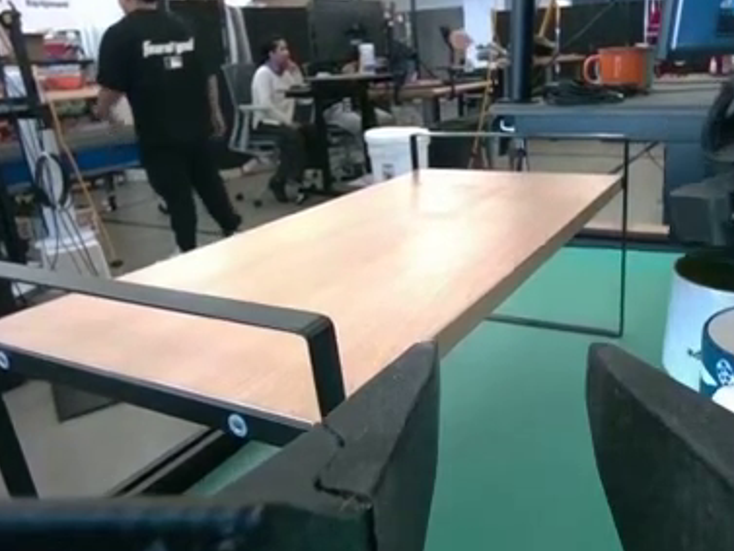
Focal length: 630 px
### Range to the spot at x=516, y=347? Report lengths in m. Just the number.
0.55

### Range to the spot at x=71, y=26? Report lengths in m. Just the number.
4.03

### Range to the spot at x=61, y=185? Report lengths in m. Just the number.
2.57

### Range to the spot at x=285, y=164? Report lengths in m. Just the number.
4.11

### Range to the spot at x=458, y=36? Report lengths in m. Just the number.
4.16

### Range to the spot at x=444, y=363? Report lengths in m. Just the number.
0.54

### Report the point-to-point distance between the spot at x=458, y=36 and the spot at x=376, y=61. Report lengths in m. Just the number.
0.59

